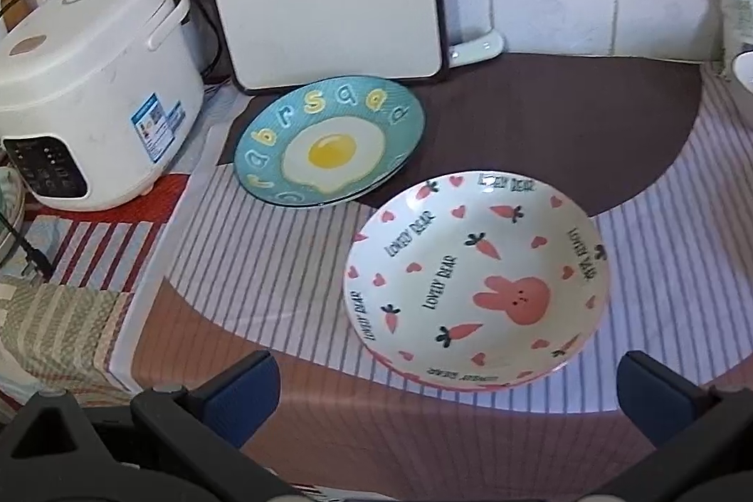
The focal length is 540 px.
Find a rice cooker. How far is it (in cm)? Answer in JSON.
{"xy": [88, 85], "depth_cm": 40.6}
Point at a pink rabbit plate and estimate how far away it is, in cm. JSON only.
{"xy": [476, 278], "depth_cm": 41.7}
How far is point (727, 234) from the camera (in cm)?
42.6
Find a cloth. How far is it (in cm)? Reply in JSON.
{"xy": [62, 325], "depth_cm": 43.5}
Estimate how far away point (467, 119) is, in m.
0.549
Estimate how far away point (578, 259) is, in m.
0.404
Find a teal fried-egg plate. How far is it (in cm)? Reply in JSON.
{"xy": [330, 141], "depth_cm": 54.2}
